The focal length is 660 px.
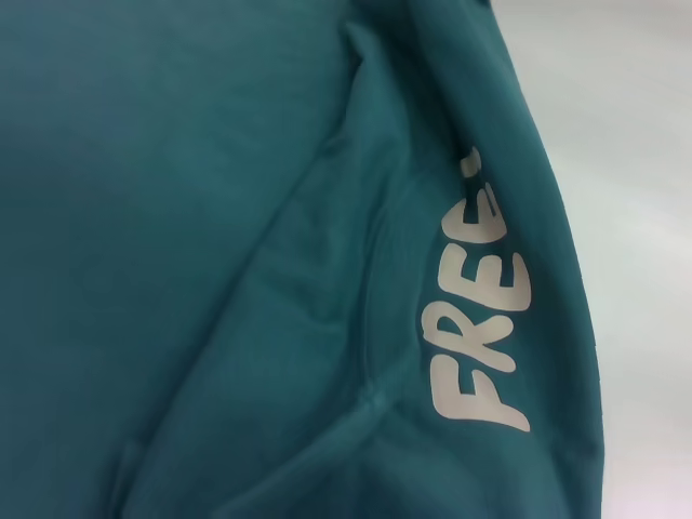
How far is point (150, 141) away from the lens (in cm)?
34.4

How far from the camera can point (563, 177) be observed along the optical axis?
0.424m

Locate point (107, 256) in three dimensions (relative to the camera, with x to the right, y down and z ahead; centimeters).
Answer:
(-10.2, -0.3, 29.2)

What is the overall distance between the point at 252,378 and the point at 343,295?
6.4 cm

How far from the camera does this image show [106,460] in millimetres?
240

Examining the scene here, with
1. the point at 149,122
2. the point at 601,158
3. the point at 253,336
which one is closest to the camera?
the point at 253,336

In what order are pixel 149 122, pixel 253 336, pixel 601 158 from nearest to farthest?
1. pixel 253 336
2. pixel 149 122
3. pixel 601 158

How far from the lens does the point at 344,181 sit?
13.78 inches

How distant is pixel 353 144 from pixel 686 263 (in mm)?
214

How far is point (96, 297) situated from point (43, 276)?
24mm

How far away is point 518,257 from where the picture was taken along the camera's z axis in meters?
0.350

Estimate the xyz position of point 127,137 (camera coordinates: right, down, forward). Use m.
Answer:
(-0.109, -0.065, 0.341)

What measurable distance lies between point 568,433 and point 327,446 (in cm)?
11.3

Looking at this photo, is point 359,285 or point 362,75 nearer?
point 359,285

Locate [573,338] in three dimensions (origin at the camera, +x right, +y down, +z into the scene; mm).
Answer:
(114, 37, 321)

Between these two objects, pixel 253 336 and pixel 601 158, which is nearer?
pixel 253 336

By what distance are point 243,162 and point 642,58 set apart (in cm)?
37.8

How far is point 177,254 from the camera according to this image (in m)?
0.302

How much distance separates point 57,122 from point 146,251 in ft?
0.306

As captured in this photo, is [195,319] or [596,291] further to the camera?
[596,291]

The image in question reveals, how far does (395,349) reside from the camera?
0.290 m

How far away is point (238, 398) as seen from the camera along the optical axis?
25.8 centimetres

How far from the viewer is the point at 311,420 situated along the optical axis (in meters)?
0.262
